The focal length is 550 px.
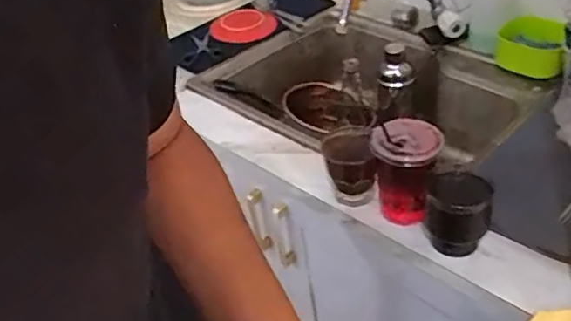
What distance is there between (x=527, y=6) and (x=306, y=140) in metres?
0.475

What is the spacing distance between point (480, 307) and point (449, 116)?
0.442 m

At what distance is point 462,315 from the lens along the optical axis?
68.7cm

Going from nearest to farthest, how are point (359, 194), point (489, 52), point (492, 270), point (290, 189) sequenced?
point (492, 270) → point (359, 194) → point (290, 189) → point (489, 52)

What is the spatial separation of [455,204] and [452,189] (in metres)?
0.030

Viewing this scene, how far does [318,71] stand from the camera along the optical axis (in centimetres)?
120.6

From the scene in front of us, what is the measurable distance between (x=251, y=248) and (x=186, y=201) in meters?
0.058

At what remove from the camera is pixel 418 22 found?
1.121 metres

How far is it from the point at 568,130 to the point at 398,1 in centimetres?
50.2

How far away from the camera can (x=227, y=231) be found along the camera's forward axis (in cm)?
40.3

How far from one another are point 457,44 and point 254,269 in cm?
79.6

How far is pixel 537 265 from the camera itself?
64.6cm

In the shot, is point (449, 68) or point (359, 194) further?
point (449, 68)

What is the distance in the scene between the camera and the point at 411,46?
109.2 cm

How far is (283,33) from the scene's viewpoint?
1177 mm

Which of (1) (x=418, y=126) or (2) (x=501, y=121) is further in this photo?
(2) (x=501, y=121)

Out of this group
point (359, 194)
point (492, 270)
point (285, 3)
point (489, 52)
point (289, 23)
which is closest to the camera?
point (492, 270)

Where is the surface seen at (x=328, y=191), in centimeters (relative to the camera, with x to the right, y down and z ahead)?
(6.0, 4.3, 77.5)

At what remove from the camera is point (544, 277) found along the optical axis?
2.080 feet

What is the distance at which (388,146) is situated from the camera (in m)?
0.653

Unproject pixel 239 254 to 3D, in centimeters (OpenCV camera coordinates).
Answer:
(-3.2, 6.6, 39.7)

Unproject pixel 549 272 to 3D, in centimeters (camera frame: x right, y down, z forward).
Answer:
(31.1, 13.2, 63.5)

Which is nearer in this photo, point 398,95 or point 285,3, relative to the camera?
point 398,95
